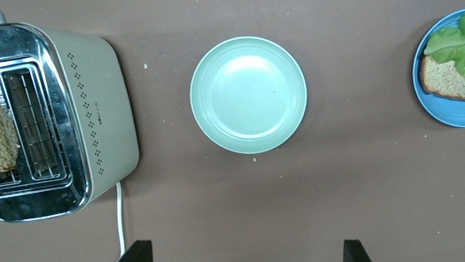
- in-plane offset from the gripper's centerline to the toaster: Left: 24.3 centimeters, up: 7.7 centimeters.
